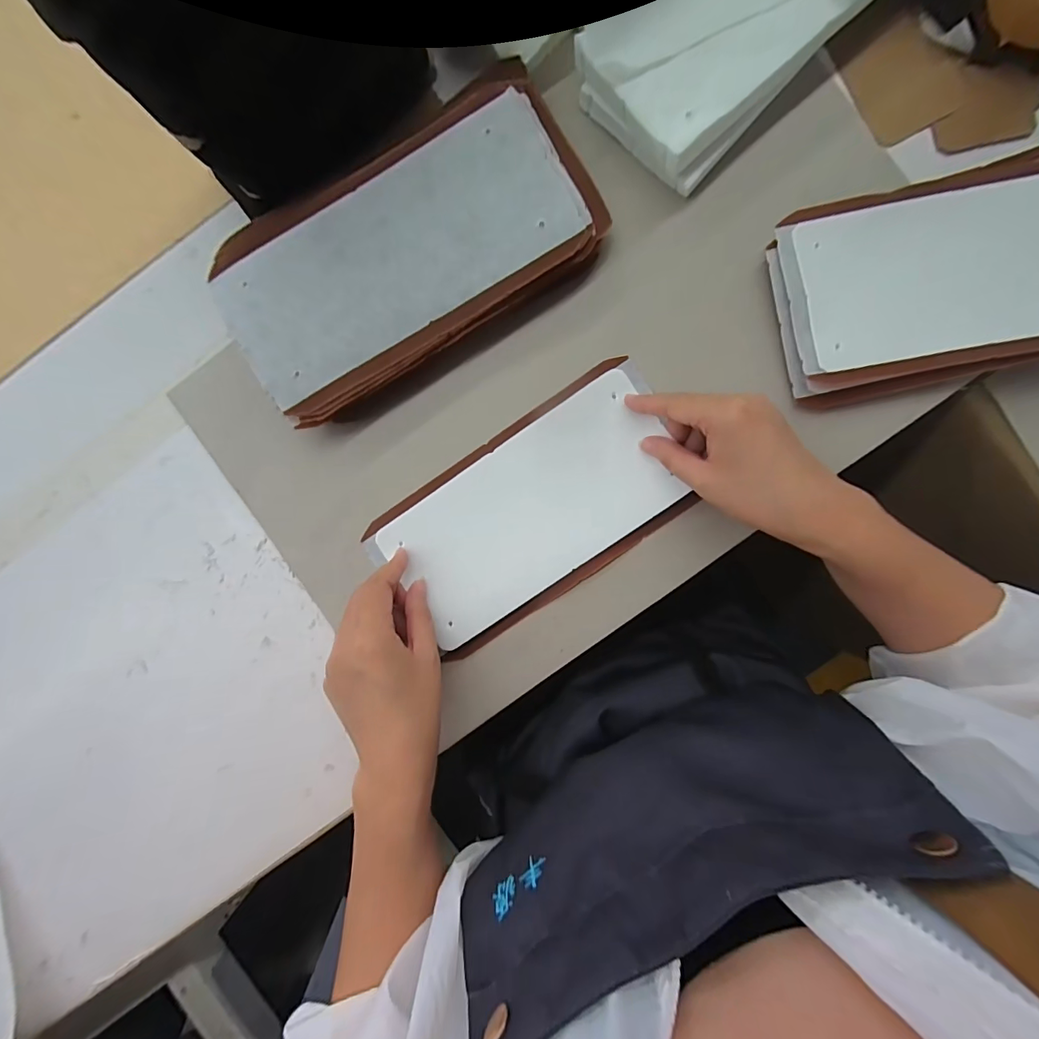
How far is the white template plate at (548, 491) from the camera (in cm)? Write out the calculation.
Edge pixels: (372, 559), (635, 378)
Real span: about 24.8 cm
Span in pixels = sqrt((635 - 372)^2 + (559 - 378)^2) = 319 px
Focal length: about 450 px
Depth = focal length * real span / span in pixels = 450 * 24.8 / 319 = 35.0 cm
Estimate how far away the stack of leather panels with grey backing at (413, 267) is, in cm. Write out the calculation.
Edge pixels: (244, 356), (575, 151)
Real span: about 28.9 cm
Span in pixels = sqrt((575 - 244)^2 + (356 - 151)^2) = 389 px
Depth = focal length * real span / span in pixels = 450 * 28.9 / 389 = 33.4 cm
